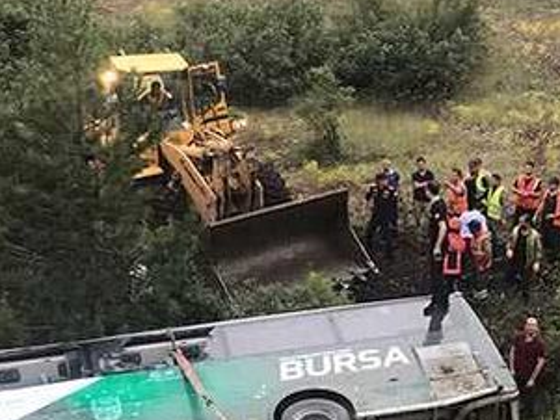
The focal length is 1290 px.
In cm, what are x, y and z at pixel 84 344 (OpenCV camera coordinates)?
(-160, 112, 1100)

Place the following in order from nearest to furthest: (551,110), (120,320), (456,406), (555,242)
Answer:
(456,406) → (120,320) → (555,242) → (551,110)

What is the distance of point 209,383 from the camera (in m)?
10.2

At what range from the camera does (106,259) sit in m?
12.6

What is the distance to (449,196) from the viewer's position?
1606 cm

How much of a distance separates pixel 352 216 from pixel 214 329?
791 cm

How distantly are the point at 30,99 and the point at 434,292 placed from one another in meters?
4.39

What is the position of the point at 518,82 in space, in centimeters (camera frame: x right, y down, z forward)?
(489, -263, 2633)

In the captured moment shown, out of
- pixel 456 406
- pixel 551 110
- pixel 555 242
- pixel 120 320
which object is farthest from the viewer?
pixel 551 110

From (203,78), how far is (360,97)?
8703 millimetres

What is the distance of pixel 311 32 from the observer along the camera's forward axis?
27000 millimetres

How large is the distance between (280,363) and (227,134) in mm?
7644

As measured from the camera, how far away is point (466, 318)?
1100 centimetres

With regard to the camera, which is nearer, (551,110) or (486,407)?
(486,407)

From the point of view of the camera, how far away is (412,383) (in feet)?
32.9

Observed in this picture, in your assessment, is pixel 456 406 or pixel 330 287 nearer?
pixel 456 406

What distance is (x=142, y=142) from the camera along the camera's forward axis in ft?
41.5

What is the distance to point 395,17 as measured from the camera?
27.8 meters

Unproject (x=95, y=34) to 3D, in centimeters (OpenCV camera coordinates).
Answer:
(-171, -166, 1259)

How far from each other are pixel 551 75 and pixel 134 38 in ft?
27.9

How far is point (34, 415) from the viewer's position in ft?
32.0

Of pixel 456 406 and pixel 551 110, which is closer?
pixel 456 406

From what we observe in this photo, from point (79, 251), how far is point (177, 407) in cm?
314
